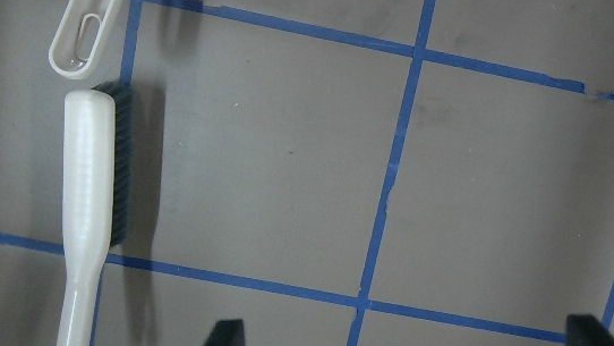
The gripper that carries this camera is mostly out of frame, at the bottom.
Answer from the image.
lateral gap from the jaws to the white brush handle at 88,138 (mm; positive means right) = -226
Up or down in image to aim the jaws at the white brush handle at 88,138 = up
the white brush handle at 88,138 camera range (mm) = 403
